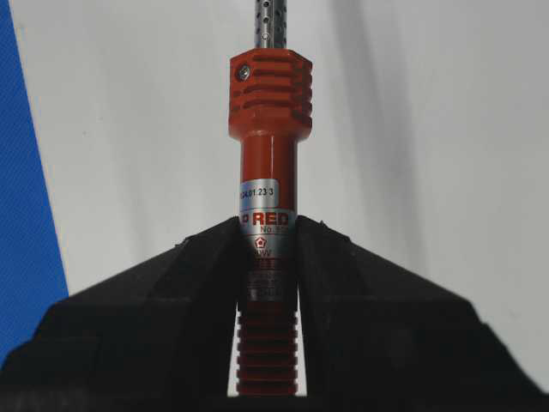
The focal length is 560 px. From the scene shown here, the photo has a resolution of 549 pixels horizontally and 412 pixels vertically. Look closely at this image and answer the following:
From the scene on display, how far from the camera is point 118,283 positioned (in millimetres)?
92

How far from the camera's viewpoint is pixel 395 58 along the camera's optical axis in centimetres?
24.0

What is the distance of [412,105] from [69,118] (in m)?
0.15

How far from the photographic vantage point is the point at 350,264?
10.2 cm

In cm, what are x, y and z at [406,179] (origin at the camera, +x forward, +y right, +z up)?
(24.8, 6.0, 1.5)

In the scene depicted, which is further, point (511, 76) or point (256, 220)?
point (511, 76)

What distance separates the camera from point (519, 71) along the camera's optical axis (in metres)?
0.24

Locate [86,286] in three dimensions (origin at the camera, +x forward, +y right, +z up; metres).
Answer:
(0.245, -0.081, -0.032)

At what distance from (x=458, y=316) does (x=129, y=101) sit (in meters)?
0.19

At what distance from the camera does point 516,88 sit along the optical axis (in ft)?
0.81

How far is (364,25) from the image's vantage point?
23.7 centimetres

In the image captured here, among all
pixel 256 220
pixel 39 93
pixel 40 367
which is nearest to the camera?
pixel 40 367

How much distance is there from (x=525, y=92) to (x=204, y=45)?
14.2cm

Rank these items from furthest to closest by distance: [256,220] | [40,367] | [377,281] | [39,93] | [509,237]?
[509,237] → [39,93] → [256,220] → [377,281] → [40,367]

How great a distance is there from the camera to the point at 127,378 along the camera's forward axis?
0.07m

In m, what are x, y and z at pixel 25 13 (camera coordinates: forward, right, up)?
(0.227, -0.100, 0.082)

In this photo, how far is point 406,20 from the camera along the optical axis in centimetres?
23.8

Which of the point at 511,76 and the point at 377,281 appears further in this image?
the point at 511,76

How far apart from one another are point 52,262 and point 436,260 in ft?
0.57

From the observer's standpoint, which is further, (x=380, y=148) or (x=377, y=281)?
(x=380, y=148)

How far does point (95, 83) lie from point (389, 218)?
0.458 feet

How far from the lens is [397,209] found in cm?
25.0

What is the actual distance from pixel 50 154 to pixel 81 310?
17.4 cm
